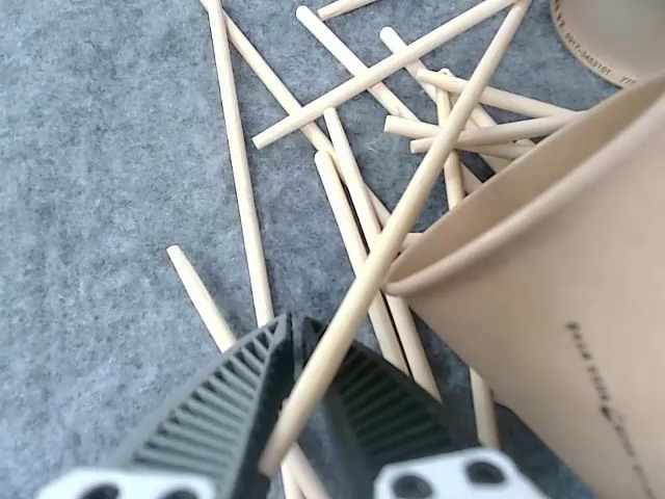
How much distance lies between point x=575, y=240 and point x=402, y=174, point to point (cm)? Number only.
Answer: 10.3
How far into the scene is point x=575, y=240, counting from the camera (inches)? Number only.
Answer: 2.6
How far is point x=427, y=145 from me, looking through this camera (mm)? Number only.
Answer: 162
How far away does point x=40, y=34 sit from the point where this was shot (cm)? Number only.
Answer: 19.1
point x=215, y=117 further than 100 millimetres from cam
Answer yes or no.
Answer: Yes.
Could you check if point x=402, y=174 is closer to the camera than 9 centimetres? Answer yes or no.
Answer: No.
